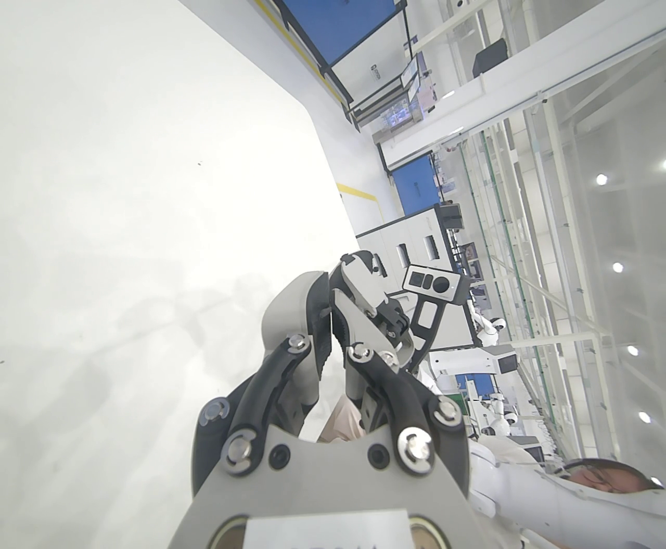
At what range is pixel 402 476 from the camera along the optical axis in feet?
0.168

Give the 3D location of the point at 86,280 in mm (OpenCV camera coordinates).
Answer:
(-162, -6, 156)

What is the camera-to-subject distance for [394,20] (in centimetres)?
214.0

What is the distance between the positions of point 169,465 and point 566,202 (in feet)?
14.459

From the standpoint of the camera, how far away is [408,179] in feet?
12.838

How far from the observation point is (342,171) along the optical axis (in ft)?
7.783

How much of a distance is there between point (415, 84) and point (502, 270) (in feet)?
10.711

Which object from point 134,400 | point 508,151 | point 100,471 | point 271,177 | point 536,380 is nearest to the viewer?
point 100,471

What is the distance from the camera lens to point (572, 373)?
3519mm

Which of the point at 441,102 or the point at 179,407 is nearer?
the point at 179,407

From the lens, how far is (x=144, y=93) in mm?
222

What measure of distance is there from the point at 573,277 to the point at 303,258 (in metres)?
4.448

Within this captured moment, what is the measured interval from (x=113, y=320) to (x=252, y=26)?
7.609 feet

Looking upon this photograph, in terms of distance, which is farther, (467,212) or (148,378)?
(467,212)

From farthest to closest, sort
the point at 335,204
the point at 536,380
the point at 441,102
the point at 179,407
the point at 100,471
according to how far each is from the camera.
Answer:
the point at 536,380 > the point at 441,102 > the point at 335,204 > the point at 179,407 > the point at 100,471

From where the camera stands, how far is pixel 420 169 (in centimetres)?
378.2

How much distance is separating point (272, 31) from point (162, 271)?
2592mm

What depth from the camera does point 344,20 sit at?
1986 millimetres

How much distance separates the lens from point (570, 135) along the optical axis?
2768 millimetres

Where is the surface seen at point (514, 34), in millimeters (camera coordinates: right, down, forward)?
(2241, -3059, 2639)

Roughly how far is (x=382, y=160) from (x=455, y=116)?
115.0 centimetres

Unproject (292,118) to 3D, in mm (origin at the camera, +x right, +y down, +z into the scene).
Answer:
(-73, -360, 495)

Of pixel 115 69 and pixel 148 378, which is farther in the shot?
pixel 115 69
